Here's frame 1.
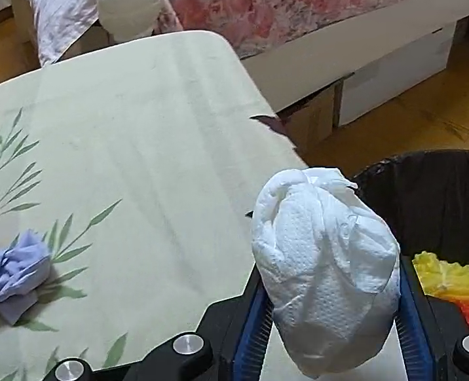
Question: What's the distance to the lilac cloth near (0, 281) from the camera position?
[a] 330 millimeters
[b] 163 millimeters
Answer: [b]

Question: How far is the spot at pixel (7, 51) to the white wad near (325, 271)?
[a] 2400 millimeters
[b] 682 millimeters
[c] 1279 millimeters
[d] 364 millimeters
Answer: [a]

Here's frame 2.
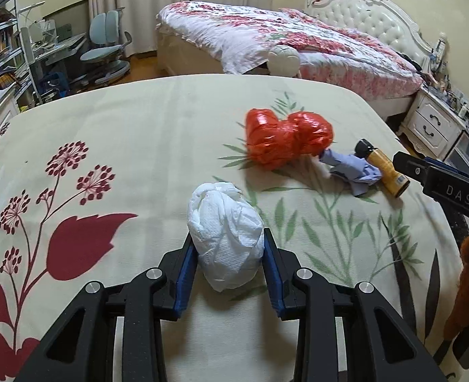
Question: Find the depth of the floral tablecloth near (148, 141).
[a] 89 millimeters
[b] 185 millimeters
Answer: [b]

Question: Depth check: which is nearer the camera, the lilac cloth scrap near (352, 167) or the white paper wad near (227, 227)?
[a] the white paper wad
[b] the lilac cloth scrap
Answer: [a]

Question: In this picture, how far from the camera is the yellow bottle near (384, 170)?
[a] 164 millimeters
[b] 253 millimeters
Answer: [a]

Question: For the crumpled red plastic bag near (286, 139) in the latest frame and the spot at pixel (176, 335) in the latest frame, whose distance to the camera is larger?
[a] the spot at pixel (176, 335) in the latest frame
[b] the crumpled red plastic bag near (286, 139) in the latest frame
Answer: [b]

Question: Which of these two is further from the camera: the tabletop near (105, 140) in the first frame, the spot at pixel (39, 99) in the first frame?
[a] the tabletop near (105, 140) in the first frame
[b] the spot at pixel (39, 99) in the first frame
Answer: [b]

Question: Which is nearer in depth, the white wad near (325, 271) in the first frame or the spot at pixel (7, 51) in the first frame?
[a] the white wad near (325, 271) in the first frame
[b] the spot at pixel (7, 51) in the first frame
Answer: [a]

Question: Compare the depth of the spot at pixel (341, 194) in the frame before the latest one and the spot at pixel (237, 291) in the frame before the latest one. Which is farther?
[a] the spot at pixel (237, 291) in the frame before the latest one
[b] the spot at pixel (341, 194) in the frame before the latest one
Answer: [a]

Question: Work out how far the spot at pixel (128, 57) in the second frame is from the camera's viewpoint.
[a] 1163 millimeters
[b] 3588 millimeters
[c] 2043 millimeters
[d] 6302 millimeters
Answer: [c]

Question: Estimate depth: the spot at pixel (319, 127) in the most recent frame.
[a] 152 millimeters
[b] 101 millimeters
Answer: [a]

